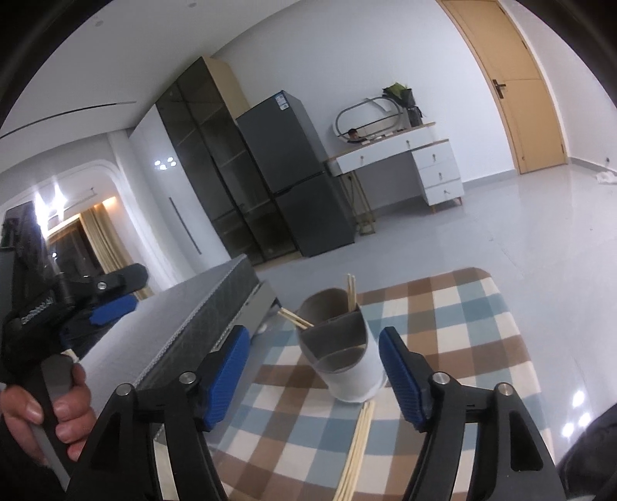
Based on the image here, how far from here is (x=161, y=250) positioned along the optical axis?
2.404 metres

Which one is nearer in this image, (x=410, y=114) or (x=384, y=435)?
(x=384, y=435)

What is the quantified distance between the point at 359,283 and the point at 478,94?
222.3 cm

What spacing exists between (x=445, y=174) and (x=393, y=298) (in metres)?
1.530

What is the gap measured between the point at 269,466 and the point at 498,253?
1.351 meters

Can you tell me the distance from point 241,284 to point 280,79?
208.3 centimetres

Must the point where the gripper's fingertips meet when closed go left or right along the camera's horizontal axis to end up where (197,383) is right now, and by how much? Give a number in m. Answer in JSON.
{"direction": "left", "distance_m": 0.049}

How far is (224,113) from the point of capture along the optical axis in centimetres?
171.4

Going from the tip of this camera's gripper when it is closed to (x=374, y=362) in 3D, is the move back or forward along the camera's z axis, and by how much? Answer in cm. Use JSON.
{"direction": "forward", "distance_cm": 21.3}

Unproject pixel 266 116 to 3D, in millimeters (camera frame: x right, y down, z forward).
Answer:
(-384, -1204, 1588)

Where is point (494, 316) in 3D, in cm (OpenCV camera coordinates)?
(35.4, 9.7, 36.4)

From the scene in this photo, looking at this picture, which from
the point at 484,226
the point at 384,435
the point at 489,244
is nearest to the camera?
the point at 384,435

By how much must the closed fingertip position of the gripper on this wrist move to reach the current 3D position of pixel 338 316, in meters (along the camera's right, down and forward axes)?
(0.036, 0.040, 0.236)

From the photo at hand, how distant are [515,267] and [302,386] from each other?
3.629ft

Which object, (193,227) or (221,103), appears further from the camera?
(193,227)

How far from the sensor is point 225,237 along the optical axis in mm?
2379

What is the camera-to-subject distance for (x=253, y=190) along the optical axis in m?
2.042

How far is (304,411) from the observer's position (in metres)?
0.391

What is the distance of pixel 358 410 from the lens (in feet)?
1.142

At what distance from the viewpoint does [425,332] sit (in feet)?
1.418

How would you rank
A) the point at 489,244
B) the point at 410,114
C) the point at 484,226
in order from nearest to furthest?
the point at 489,244 → the point at 484,226 → the point at 410,114

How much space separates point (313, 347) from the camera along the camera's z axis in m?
0.376

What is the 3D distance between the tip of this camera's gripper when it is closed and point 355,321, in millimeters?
243

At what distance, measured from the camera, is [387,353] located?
0.111 m

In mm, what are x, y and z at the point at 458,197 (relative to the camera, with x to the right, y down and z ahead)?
(1232, -595, 1706)

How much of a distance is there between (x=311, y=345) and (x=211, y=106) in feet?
7.572
